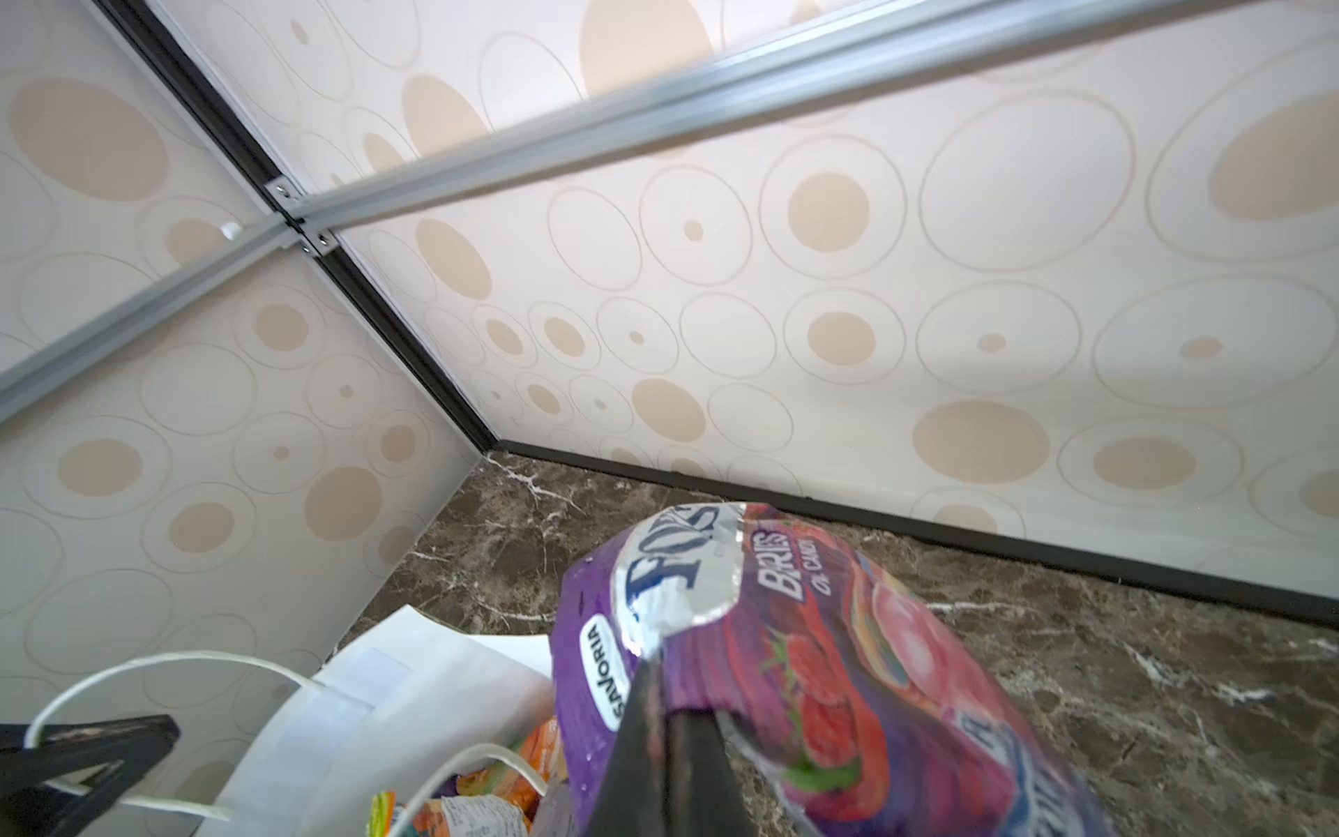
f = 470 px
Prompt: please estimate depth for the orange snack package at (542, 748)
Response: 0.368 m

